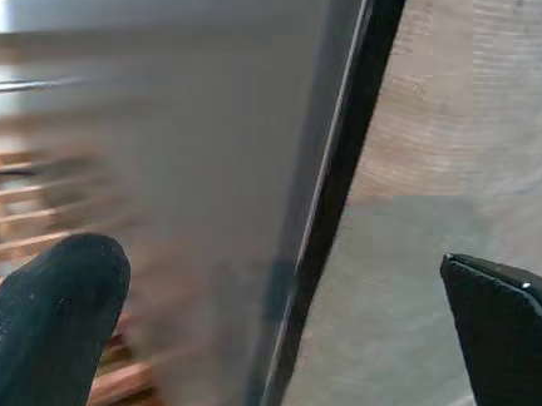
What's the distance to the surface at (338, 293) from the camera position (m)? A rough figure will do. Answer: 0.16 m
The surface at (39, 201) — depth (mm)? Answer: 428 mm
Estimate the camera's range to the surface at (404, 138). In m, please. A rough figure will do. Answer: 0.13 m
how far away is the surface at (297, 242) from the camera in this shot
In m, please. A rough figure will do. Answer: 0.15 m
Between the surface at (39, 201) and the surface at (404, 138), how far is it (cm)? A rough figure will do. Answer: 38 cm
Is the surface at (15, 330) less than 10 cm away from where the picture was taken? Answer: yes
